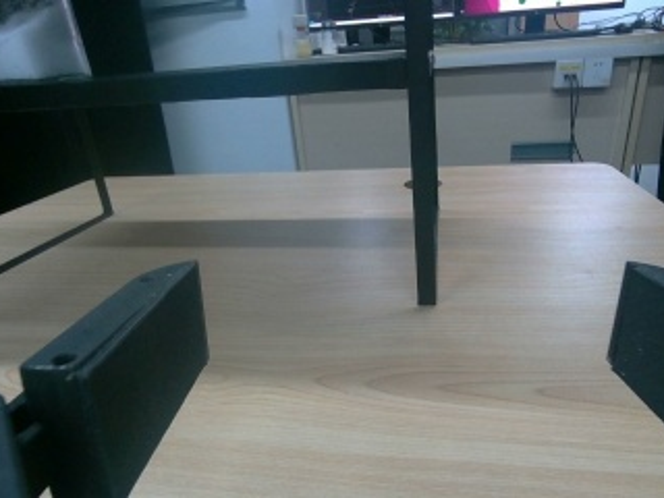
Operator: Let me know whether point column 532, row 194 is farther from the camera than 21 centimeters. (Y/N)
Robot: Y
